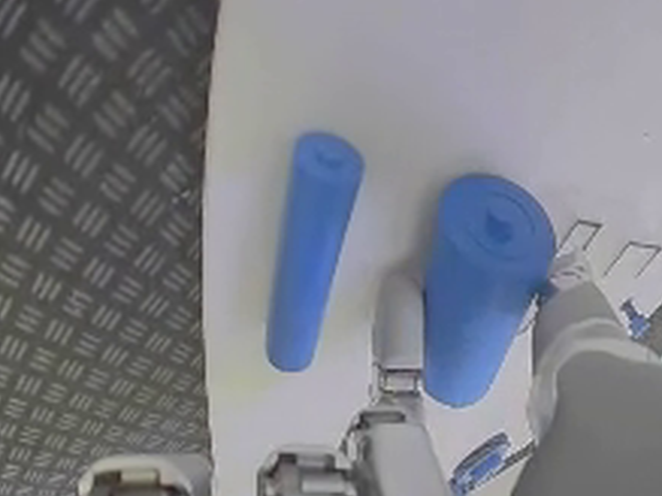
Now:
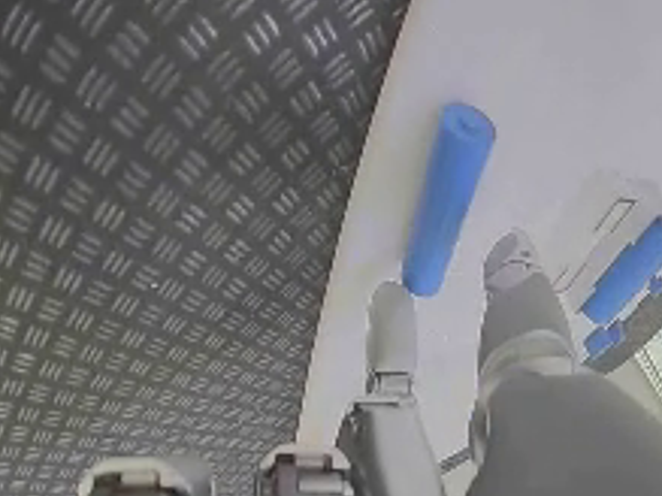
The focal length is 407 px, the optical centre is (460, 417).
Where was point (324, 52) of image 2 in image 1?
[139, 53]
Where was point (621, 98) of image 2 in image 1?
[575, 94]
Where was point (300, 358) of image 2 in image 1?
[200, 415]
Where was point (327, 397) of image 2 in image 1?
[245, 455]
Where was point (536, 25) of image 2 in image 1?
out of view
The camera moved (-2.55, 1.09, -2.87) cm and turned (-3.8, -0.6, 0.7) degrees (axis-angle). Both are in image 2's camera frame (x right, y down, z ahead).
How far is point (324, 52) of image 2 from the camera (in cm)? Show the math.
Same point in image 1: (139, 53)
Lens distortion: too large to triangulate
Depth by eye ≈ 7.1 cm
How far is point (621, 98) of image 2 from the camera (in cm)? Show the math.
Same point in image 1: (575, 94)
Lens distortion: too large to triangulate
Depth by eye ≈ 12.6 cm
